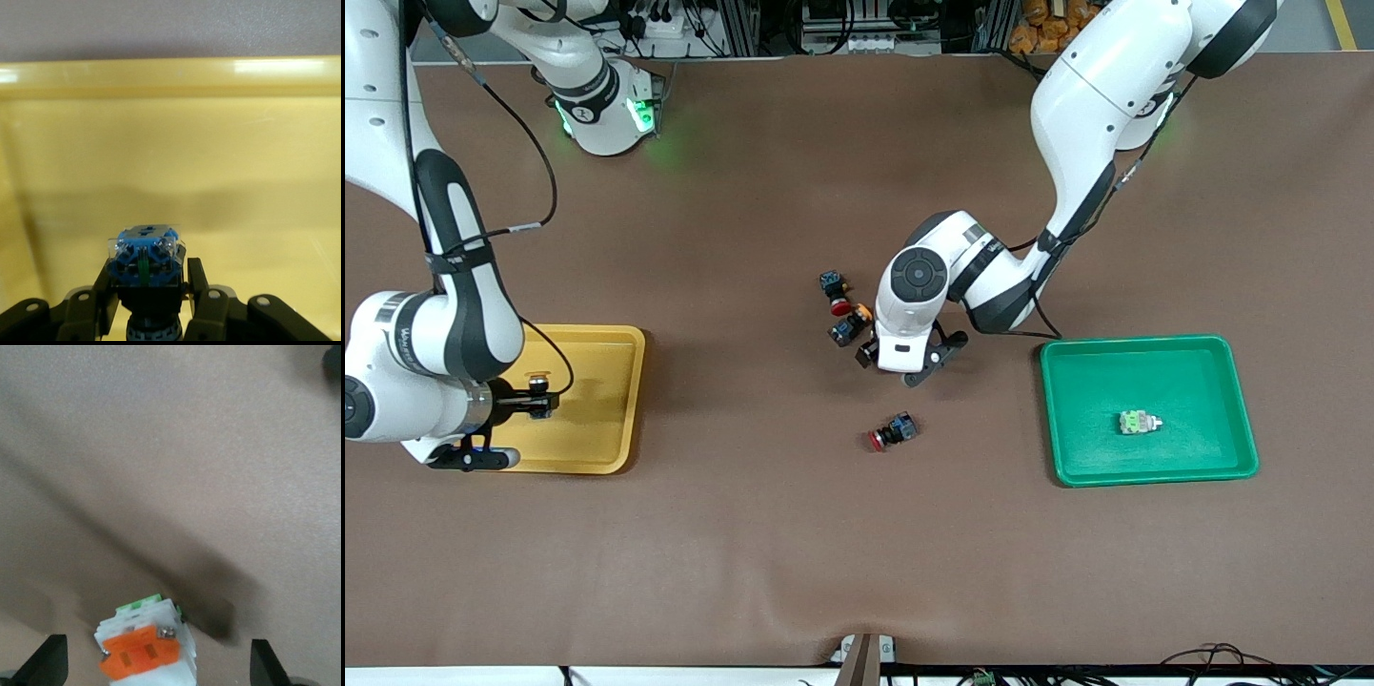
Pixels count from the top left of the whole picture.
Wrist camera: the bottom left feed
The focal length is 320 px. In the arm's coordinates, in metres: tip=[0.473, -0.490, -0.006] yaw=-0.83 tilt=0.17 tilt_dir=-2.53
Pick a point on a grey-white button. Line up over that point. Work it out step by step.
Grey-white button: pixel (149, 653)
Where the gripper would land: (159, 657)
Error right in the image ≈ -0.002 m
Error up in the image ≈ 0.022 m
Image right, in the arm's axes = (cos(yaw), sin(yaw)) = (cos(-0.83), sin(-0.83)) = (0.675, -0.738)
Image up, in the arm's axes = (-sin(yaw), cos(yaw)) = (0.738, 0.675)
Move = error right × image right + error up × image up = -0.002 × (0.675, -0.738) + 0.022 × (0.738, 0.675) = (0.015, 0.016) m
Target = tip + move = (0.473, -0.490) + (0.015, 0.016) = (0.488, -0.474) m
Length of the move = √(0.015² + 0.016²) = 0.022 m
Lined up before moving (within 0.02 m)? 0.022 ≥ 0.02, so no
